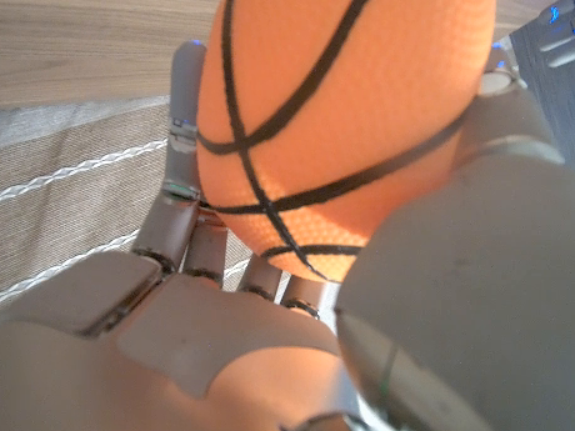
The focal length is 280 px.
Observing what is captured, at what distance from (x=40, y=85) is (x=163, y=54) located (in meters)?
0.140

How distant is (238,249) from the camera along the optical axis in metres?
0.444

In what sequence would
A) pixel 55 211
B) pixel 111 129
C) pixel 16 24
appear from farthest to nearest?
pixel 111 129, pixel 55 211, pixel 16 24

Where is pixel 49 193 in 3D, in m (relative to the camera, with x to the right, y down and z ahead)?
(-0.310, -0.027, 0.352)

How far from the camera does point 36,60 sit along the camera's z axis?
0.280 meters

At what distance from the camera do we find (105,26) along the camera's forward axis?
0.907ft

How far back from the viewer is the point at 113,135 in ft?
1.283

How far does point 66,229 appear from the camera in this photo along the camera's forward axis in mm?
356

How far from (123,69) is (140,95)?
64 mm

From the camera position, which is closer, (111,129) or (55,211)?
(55,211)

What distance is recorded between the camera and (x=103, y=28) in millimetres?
276

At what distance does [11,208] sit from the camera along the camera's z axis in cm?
33.4

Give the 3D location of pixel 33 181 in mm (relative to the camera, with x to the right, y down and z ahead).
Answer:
(-326, -40, 346)

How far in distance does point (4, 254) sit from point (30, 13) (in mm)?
258

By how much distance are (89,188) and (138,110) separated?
0.125 m

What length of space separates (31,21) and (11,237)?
235 mm

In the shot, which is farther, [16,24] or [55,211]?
[55,211]

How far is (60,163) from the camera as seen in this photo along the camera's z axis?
1.183 ft

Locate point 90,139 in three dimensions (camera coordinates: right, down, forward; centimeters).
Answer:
(-27.3, -9.7, 37.8)

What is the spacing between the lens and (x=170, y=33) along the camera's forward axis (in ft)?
1.046

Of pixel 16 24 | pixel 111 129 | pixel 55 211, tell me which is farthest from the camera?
pixel 111 129

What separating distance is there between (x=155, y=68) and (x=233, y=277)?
292 mm
